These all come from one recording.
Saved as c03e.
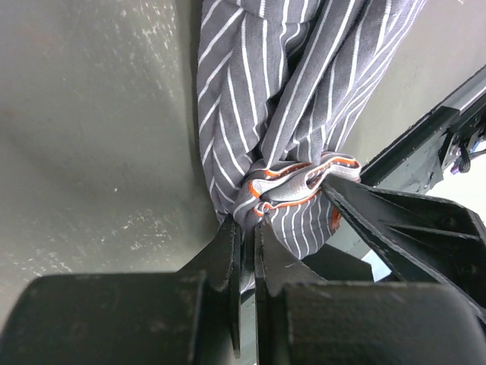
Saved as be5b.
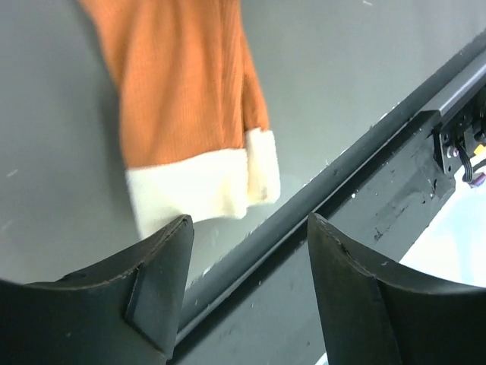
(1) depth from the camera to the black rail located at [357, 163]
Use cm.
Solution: About 27.4 centimeters from the camera.
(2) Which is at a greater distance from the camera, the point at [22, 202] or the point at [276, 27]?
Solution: The point at [276, 27] is the farther one.
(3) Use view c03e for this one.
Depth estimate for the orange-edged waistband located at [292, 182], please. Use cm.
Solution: That's 13.5 centimeters.
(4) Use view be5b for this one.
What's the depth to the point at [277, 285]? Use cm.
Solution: I'd estimate 22.7 centimeters.
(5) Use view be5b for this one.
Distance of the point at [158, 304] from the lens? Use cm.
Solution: It's 9.6 centimeters away.
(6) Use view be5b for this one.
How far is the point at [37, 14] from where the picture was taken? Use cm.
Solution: The point at [37, 14] sits about 12.1 centimeters away.
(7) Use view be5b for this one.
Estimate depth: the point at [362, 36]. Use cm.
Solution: Maybe 22.8 centimeters.
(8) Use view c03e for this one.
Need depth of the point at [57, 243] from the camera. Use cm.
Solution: 10.6 centimeters or so.
